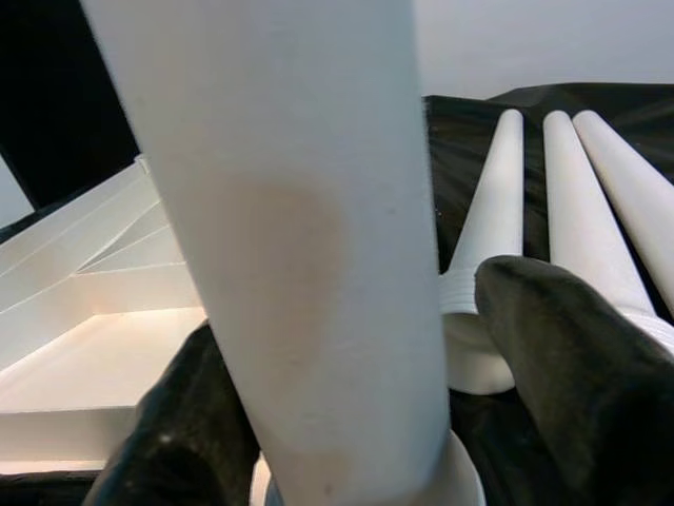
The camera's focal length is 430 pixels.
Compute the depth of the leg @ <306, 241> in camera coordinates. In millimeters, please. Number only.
55
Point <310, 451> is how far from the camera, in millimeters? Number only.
66
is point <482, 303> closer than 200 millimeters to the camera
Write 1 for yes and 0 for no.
1
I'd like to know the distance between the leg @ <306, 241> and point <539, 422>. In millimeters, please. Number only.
46
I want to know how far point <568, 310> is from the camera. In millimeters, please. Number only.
68
